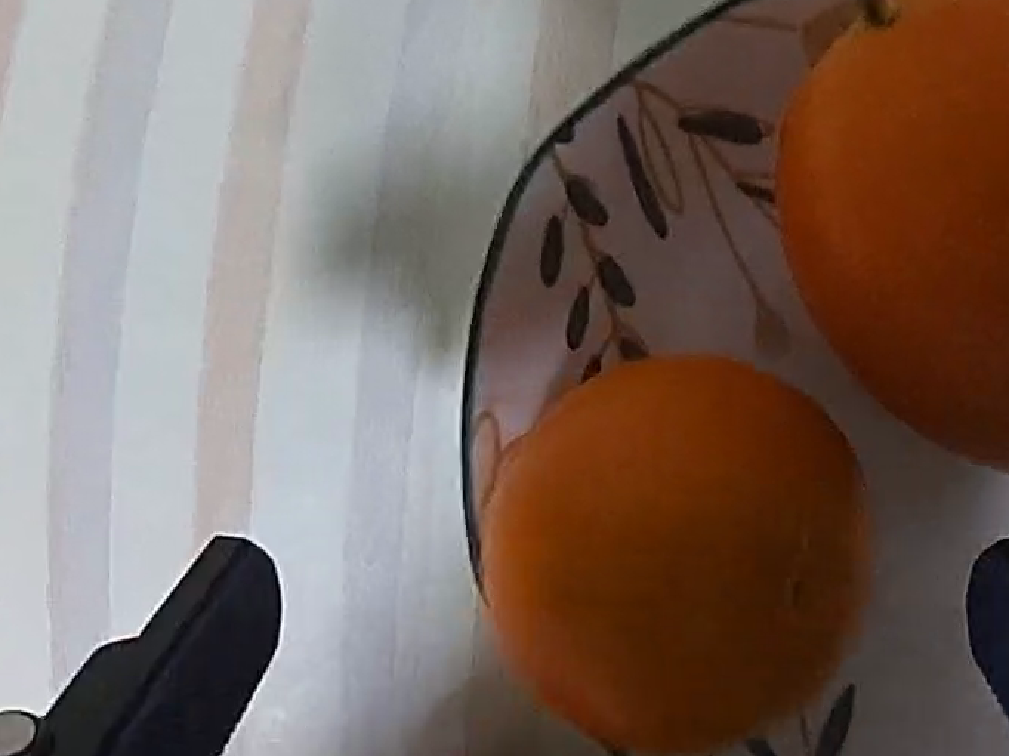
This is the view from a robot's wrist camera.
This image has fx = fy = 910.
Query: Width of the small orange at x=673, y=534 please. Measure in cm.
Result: 5.5 cm
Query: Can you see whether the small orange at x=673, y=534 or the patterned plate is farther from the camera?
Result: The patterned plate
